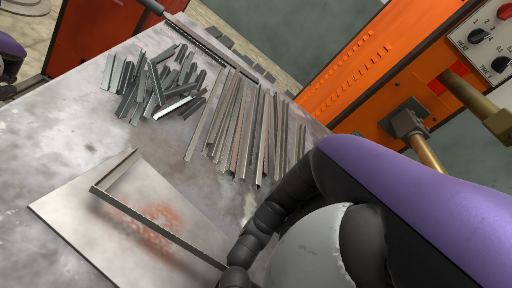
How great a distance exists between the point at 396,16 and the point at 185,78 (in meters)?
0.921

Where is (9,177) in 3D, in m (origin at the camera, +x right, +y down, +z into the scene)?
(-0.192, 0.026, 0.222)

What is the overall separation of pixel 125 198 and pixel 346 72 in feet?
3.367

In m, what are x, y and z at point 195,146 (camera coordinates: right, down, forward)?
(-0.081, 0.003, 0.382)

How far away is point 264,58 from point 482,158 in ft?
7.418

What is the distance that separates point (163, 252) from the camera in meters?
0.257

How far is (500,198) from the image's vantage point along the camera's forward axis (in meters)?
0.093

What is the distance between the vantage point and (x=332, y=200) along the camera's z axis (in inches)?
7.06

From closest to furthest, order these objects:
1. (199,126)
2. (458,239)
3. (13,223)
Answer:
(458,239) → (13,223) → (199,126)

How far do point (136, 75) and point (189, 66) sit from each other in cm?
12.4

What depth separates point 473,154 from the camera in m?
2.566

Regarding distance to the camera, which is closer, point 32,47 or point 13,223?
point 13,223

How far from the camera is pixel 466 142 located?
2696 millimetres

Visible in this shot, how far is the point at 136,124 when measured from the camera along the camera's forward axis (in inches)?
13.34

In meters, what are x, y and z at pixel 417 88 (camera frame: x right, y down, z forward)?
(0.480, -0.165, 0.848)

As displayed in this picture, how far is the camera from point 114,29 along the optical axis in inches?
39.79

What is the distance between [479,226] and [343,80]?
107.7cm

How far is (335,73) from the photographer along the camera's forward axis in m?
1.205

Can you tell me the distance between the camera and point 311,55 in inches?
125.18

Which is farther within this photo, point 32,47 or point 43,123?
point 32,47

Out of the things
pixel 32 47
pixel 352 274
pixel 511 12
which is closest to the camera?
pixel 352 274

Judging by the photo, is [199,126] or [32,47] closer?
[199,126]

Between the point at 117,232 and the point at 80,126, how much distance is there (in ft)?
0.397
